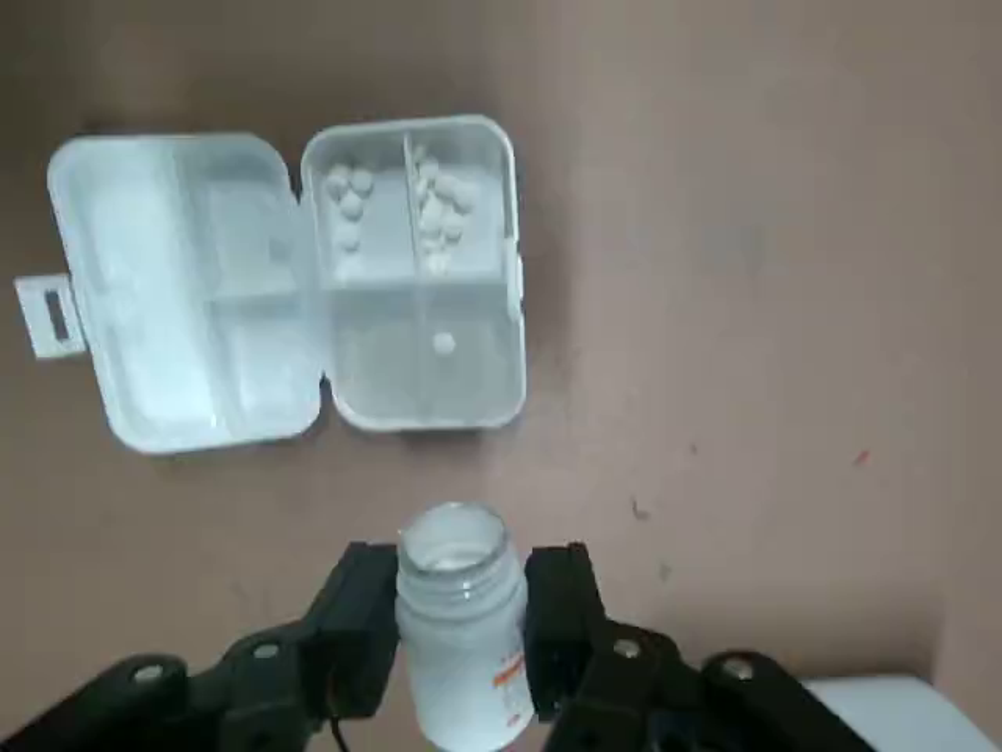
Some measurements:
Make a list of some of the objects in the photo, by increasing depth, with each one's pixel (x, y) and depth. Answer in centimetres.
1. white plastic object: [462, 599], 11.6 cm
2. white plastic object: [52, 323], 19.8 cm
3. white pill: [429, 169], 21.1 cm
4. white pill: [445, 185], 21.3 cm
5. white pill: [337, 182], 21.3 cm
6. white pill: [362, 180], 21.3 cm
7. white pill: [465, 195], 21.3 cm
8. white pill: [349, 204], 21.6 cm
9. white pill: [453, 224], 21.6 cm
10. white pill: [429, 221], 21.6 cm
11. white pill: [431, 246], 21.8 cm
12. white pill: [437, 263], 21.8 cm
13. white pill: [346, 235], 21.9 cm
14. white plastic object: [213, 304], 22.1 cm
15. white pill: [443, 343], 22.2 cm
16. white plastic object: [893, 713], 27.7 cm

